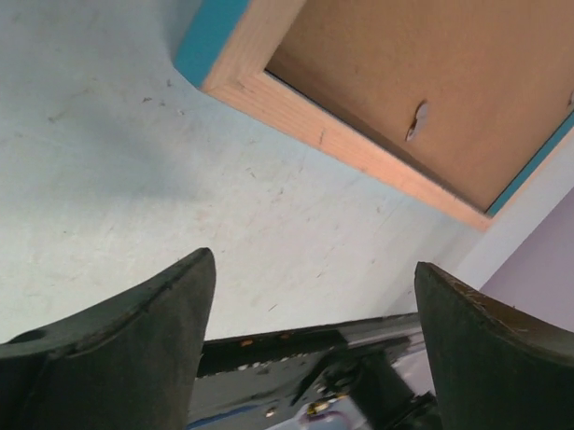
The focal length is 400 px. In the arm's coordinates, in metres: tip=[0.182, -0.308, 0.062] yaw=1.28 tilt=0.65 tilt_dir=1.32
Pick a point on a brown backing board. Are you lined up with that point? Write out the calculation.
Brown backing board: pixel (491, 58)
Spot straight below the gripper: (238, 191)
Offset right in the image: about 0.156 m
Offset up in the image: about 0.020 m
Image right, in the arm's axes = (cos(yaw), sin(yaw)) = (cos(1.28), sin(1.28)) = (0.287, 0.958)
Image up, in the arm's axes = (-sin(yaw), cos(yaw)) = (-0.958, 0.287)
Move = offset right * image right + offset up * image up = 0.156 * (0.287, 0.958) + 0.020 * (-0.958, 0.287) = (0.026, 0.155) m
Target = tip + move = (0.182, -0.308) + (0.026, 0.155) = (0.208, -0.153) m
Distance to move = sqrt(0.026^2 + 0.155^2) = 0.157 m
Lined up (within 0.02 m)? 0.157 >= 0.02, so no
